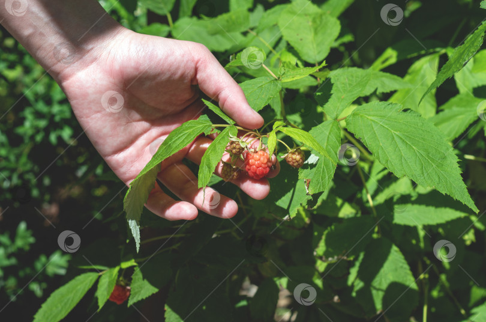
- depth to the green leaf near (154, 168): 33.5 cm
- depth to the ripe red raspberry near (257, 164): 31.8 cm
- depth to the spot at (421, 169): 31.3 cm
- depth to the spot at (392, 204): 40.0 cm
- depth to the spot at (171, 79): 37.6 cm
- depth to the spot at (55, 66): 40.9 cm
